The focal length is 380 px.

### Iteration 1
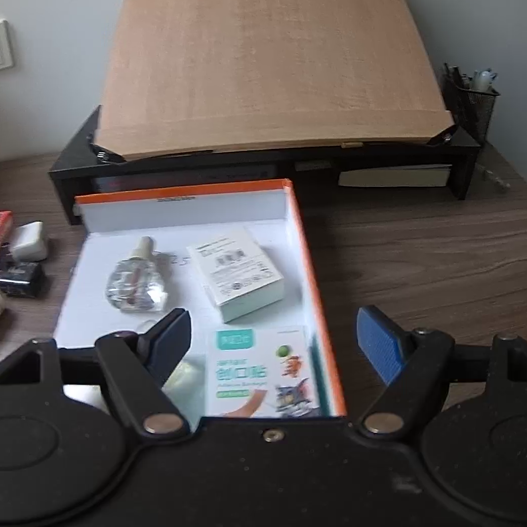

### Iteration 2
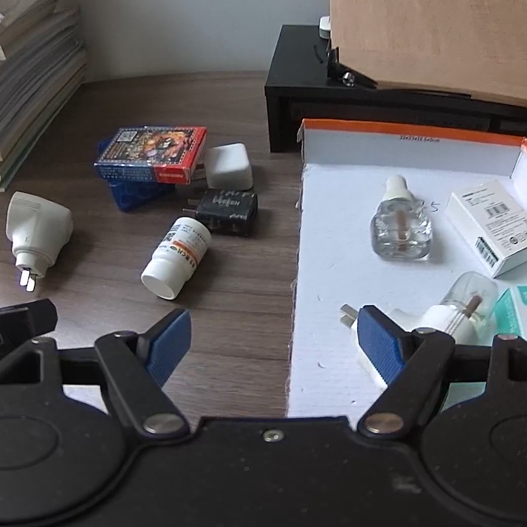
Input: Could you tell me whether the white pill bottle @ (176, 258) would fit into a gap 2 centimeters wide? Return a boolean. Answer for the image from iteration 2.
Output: False
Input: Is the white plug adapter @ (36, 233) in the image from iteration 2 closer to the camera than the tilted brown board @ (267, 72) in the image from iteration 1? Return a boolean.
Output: True
